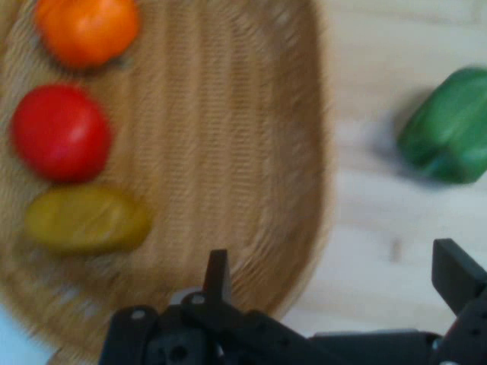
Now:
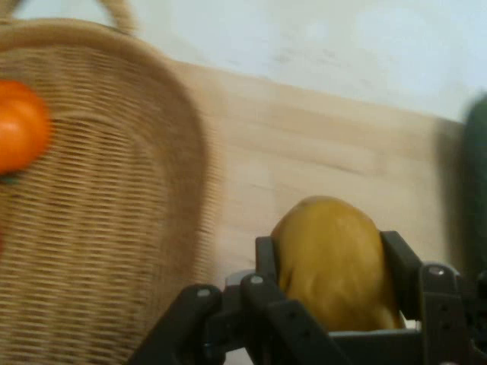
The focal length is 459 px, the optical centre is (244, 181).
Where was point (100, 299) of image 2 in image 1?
[225, 155]
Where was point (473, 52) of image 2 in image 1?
out of view
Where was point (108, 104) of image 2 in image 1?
out of view
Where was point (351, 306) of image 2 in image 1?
out of view
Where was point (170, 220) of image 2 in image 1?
[277, 81]
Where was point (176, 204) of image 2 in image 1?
[282, 65]
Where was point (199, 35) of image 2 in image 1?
out of view
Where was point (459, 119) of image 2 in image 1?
out of view
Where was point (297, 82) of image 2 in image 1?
out of view
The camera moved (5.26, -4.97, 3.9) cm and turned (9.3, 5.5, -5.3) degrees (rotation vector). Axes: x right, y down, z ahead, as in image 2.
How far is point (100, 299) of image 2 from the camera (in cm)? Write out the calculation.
Match in image 1: (225, 155)
Lens distortion: small
Without the rotation = (225, 155) rotated by (-9.3, -5.5, 5.3) degrees = (179, 226)
Parallax in x = 179 - 100 = 79 px
Pixels from centre = 179 - 244 = -65 px
Depth = (focal length × move right - pixels from centre × move ahead) / parallax = (459 × 5.26 - (-65) × 3.9) / 79 = (2414.34 - (-253.5)) / 79 = 2667.84 / 79 = 33.8 cm
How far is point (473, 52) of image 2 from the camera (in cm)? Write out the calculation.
Match in image 1: out of view, so can't triangulate
Depth ≈ 42.2 cm
